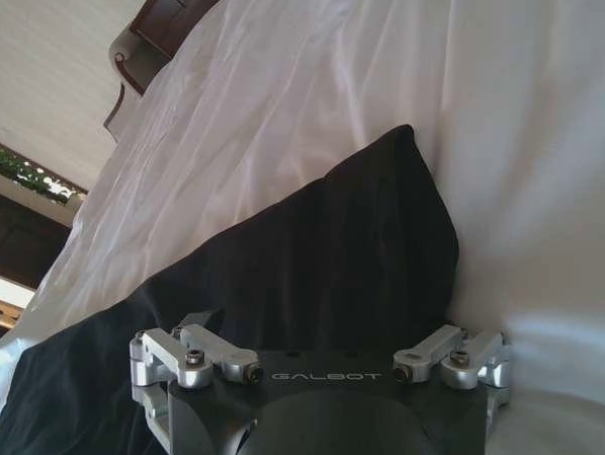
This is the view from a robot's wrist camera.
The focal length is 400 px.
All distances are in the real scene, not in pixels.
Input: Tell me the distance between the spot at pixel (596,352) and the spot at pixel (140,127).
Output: 123.5 centimetres
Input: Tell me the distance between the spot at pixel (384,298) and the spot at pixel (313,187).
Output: 10.2 centimetres
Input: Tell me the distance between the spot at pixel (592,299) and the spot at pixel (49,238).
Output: 547.8 centimetres
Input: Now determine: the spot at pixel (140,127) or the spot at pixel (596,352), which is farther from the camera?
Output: The spot at pixel (140,127)
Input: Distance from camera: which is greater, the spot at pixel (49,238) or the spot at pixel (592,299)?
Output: The spot at pixel (49,238)
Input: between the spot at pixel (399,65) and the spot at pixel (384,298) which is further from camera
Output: The spot at pixel (399,65)
